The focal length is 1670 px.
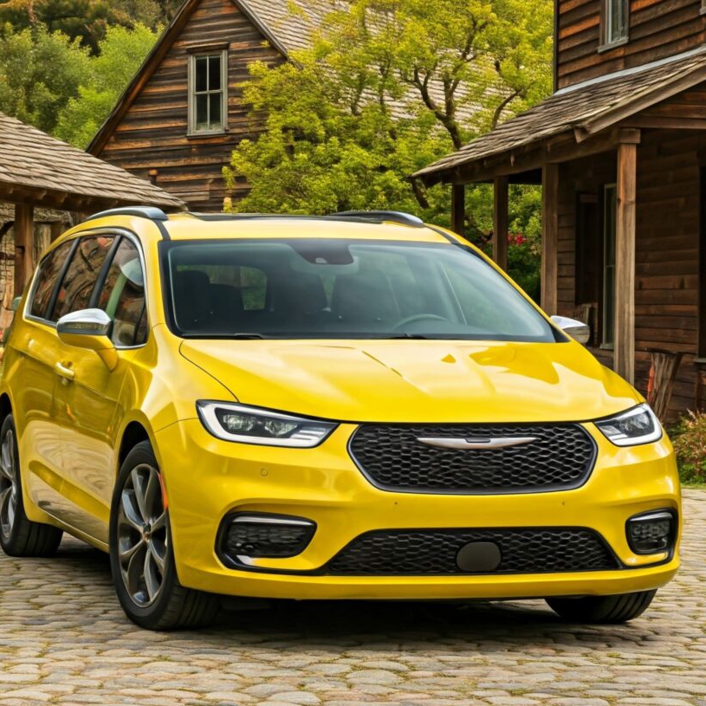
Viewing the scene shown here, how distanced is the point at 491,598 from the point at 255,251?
224cm

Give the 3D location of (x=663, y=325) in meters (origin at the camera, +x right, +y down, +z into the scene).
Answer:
(3.61, -0.32, 19.41)

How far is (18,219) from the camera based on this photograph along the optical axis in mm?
23483

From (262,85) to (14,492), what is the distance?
22.2 m

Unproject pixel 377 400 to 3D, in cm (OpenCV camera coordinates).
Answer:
(10, 19, 659)

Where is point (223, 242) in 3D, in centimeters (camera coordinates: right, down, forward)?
(-62, -53, 799)

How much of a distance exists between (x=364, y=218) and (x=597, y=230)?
1333 centimetres

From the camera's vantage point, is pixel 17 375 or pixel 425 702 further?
pixel 17 375

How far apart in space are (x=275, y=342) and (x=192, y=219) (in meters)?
1.40

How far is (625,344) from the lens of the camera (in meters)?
16.3

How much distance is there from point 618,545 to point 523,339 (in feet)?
4.30

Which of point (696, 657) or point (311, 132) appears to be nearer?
point (696, 657)

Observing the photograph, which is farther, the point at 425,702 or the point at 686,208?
the point at 686,208

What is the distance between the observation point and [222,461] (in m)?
6.51

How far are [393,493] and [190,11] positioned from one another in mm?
30612

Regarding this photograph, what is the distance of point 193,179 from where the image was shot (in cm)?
3594

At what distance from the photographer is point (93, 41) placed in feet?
200

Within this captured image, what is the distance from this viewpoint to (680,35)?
61.8ft

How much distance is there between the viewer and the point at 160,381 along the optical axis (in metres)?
6.98

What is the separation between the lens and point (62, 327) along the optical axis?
305 inches

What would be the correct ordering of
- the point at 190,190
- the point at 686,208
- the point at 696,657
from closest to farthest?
the point at 696,657, the point at 686,208, the point at 190,190

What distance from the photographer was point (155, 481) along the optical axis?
6916 millimetres

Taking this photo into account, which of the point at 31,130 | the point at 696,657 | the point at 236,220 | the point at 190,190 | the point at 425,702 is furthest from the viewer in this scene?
the point at 190,190
